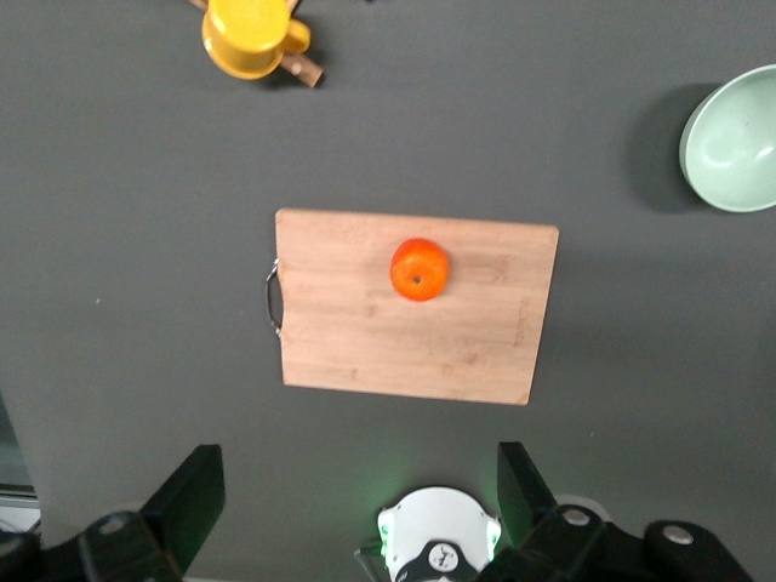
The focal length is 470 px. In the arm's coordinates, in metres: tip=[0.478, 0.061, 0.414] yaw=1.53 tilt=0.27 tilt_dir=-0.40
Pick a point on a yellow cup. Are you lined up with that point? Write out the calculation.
Yellow cup: pixel (246, 33)
Where the gripper would land: (416, 231)
Offset right in the image ≈ -0.142 m
Offset up in the image ≈ 0.194 m
Image right, in the arm's axes = (cos(yaw), sin(yaw)) = (cos(1.53), sin(1.53)) = (0.041, 0.999)
Image up, in the arm's axes = (-sin(yaw), cos(yaw)) = (-0.999, 0.041)
Move = offset right × image right + offset up × image up = -0.142 × (0.041, 0.999) + 0.194 × (-0.999, 0.041) = (-0.200, -0.134) m
New position = tip + move = (0.478, 0.061) + (-0.200, -0.134) = (0.278, -0.073) m
Distance to move = √((-0.200)² + (-0.134)²) = 0.241 m
Lined up (within 0.02 m)? 0.241 ≥ 0.02, so no
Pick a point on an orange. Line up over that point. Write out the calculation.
Orange: pixel (418, 263)
Where the gripper would land: (416, 231)
Offset right in the image ≈ 0.005 m
Offset up in the image ≈ -0.024 m
Image right, in the arm's axes = (cos(yaw), sin(yaw)) = (cos(1.53), sin(1.53)) = (0.041, 0.999)
Image up, in the arm's axes = (-sin(yaw), cos(yaw)) = (-0.999, 0.041)
Move = offset right × image right + offset up × image up = 0.005 × (0.041, 0.999) + (-0.024) × (-0.999, 0.041) = (0.024, 0.004) m
New position = tip + move = (0.478, 0.061) + (0.024, 0.004) = (0.502, 0.065) m
Distance to move = √(0.024² + 0.004²) = 0.024 m
Lined up to begin with (within 0.02 m)? 0.024 ≥ 0.02, so no
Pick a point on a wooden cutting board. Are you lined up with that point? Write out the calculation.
Wooden cutting board: pixel (464, 344)
Where the gripper would land: (416, 231)
Offset right in the image ≈ 0.061 m
Offset up in the image ≈ -0.147 m
Image right, in the arm's axes = (cos(yaw), sin(yaw)) = (cos(1.53), sin(1.53)) = (0.041, 0.999)
Image up, in the arm's axes = (-sin(yaw), cos(yaw)) = (-0.999, 0.041)
Move = offset right × image right + offset up × image up = 0.061 × (0.041, 0.999) + (-0.147) × (-0.999, 0.041) = (0.149, 0.055) m
New position = tip + move = (0.478, 0.061) + (0.149, 0.055) = (0.627, 0.116) m
Distance to move = √(0.149² + 0.055²) = 0.159 m
Lined up (within 0.02 m)? 0.159 ≥ 0.02, so no
